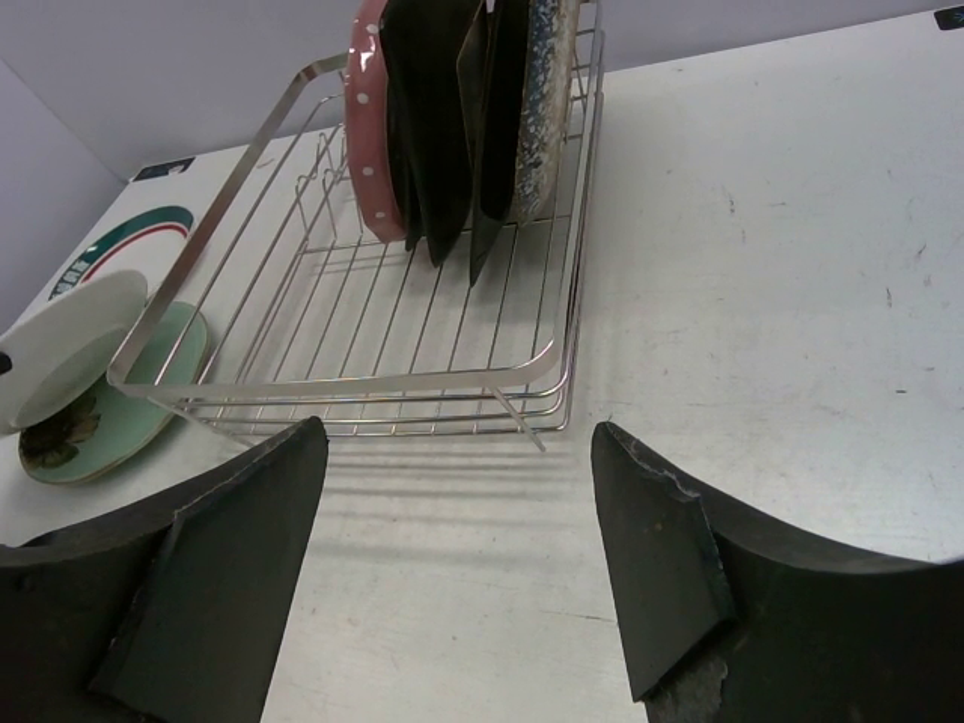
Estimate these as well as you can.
If you had to point to where the rack @ (336, 324) isn't, would you point left or right of centre?
1: left
2: right
2: right
Compared with panning left, does panning the camera right carry less or more chance of the rack @ (336, 324) blocking the middle of the view?
1: more
2: less
2: less
